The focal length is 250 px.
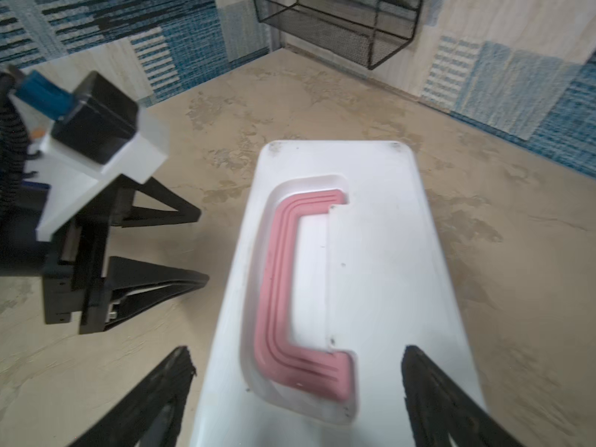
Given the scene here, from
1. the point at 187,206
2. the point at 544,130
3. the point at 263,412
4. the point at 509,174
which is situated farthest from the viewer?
the point at 544,130

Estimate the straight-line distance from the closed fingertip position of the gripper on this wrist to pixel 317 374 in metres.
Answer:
0.05

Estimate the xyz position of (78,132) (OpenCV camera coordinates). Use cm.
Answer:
(-10.7, -4.1, 12.1)

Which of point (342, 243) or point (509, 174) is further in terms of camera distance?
point (509, 174)

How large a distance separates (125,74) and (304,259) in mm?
612

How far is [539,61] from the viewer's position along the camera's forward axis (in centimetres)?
36.7

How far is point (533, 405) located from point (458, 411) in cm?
24.2

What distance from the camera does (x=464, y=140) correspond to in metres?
0.42

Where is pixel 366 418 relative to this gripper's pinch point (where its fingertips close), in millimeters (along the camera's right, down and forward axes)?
(33, 35, 23)

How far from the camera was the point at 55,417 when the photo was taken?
0.23 metres

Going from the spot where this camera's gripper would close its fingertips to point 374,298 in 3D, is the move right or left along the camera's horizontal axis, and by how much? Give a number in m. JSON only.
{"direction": "right", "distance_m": 0.046}

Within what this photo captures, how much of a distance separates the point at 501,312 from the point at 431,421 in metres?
0.25

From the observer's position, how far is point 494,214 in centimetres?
33.0

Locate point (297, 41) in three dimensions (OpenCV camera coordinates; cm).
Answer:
(-0.2, -45.9, 67.1)

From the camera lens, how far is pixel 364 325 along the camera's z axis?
14.0 cm

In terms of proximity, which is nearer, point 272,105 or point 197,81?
point 272,105

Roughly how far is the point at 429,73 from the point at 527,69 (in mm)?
148

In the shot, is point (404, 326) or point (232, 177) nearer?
point (404, 326)

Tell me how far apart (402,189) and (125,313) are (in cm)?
22.8

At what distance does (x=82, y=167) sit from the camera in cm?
13.0

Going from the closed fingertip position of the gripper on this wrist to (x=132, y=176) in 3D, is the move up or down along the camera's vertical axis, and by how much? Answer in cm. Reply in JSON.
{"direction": "up", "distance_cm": 7.5}

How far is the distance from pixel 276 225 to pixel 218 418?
11.0 centimetres

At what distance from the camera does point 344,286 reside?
153mm

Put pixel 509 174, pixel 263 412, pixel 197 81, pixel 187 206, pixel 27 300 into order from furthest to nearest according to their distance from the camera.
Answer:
pixel 197 81 → pixel 509 174 → pixel 27 300 → pixel 187 206 → pixel 263 412

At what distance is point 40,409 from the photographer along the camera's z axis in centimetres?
23.3

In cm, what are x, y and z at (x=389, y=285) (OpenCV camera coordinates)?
(5.5, 3.5, 15.1)

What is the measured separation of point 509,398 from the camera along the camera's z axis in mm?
221
